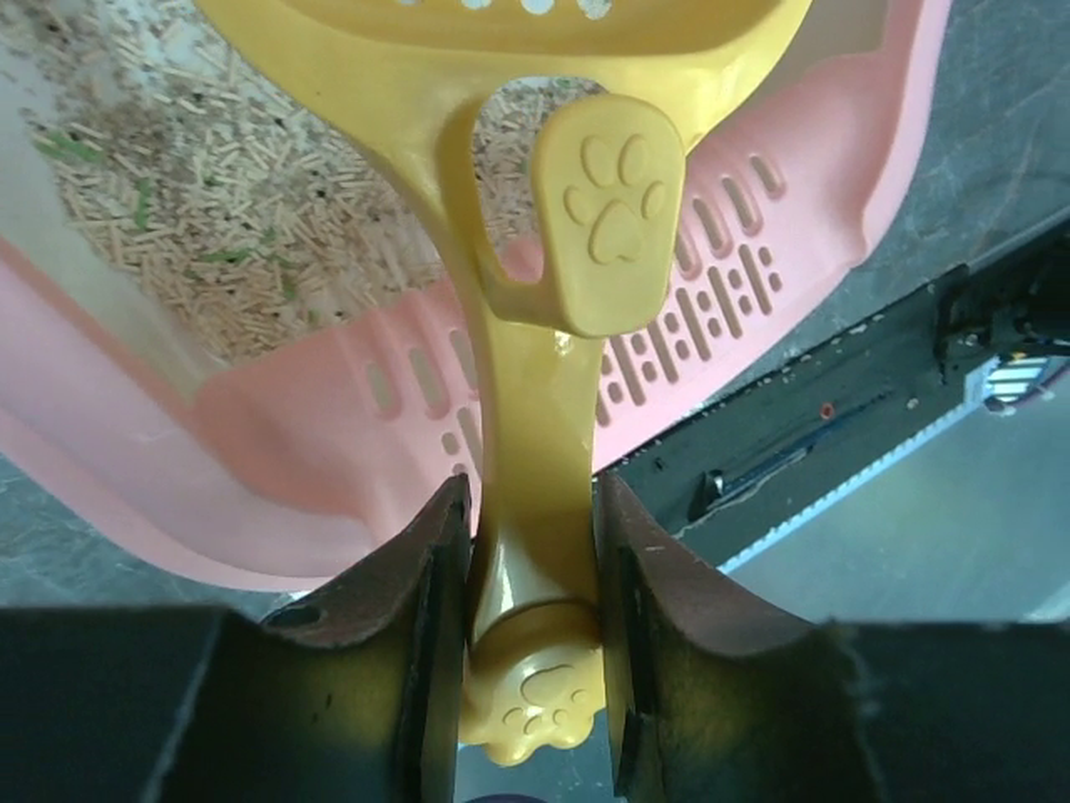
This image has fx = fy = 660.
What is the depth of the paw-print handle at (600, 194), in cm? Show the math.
Actual span ≈ 2.9 cm
Edges: (565, 330), (625, 98)
Span in pixels = √((625 − 565)² + (330 − 98)²) = 240 px
Distance = focal length × actual span ÷ span in pixels = 660 × 2.9 ÷ 240 = 8.0 cm
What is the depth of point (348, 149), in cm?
22.0
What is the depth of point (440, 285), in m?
0.18
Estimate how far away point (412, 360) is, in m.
0.17
